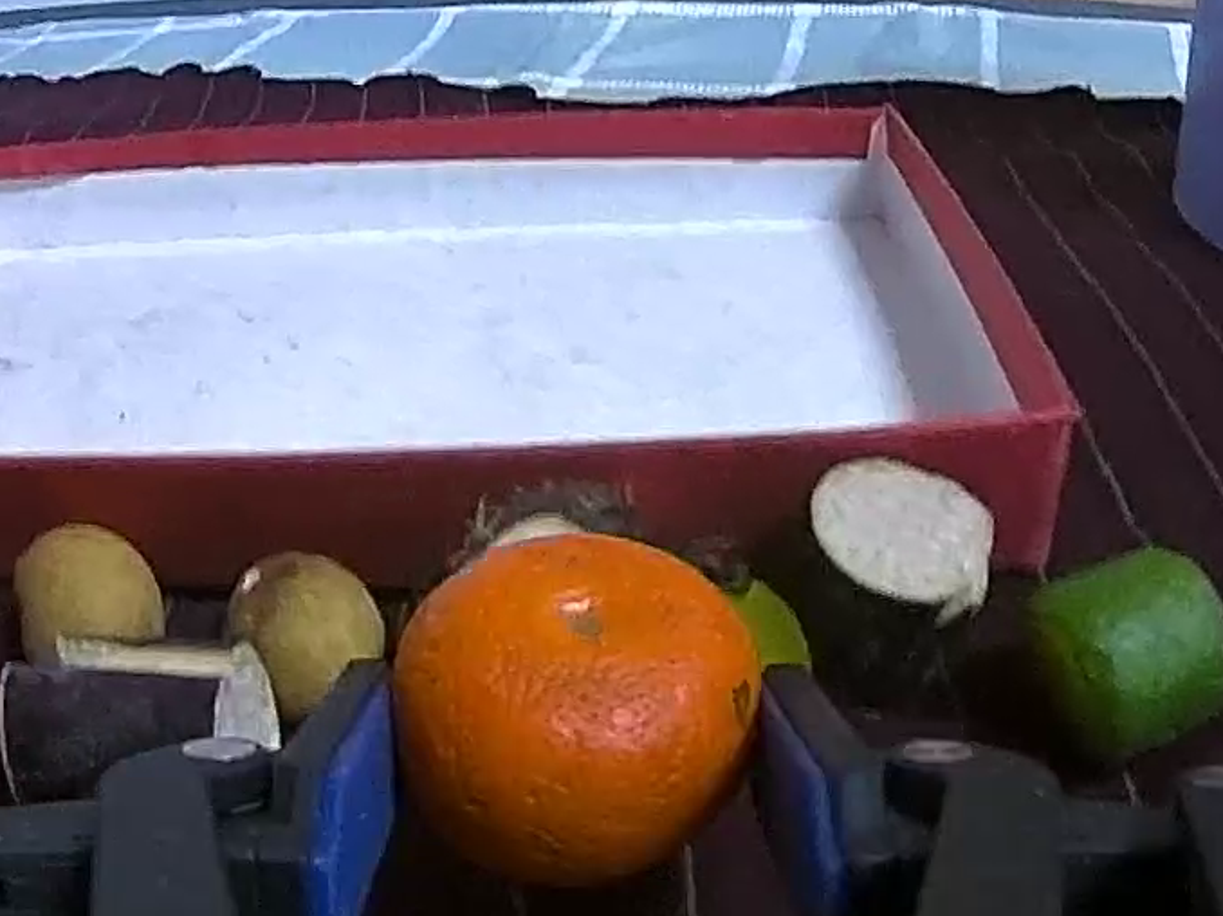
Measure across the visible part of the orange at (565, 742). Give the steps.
True span ~ 3.7 cm
Endpoints: (541, 886), (601, 534)
Span in pixels = sqrt((601 - 541)**2 + (886 - 534)**2) = 357 px
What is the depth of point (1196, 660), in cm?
18.3
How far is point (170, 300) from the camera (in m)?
0.370
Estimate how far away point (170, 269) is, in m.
0.387
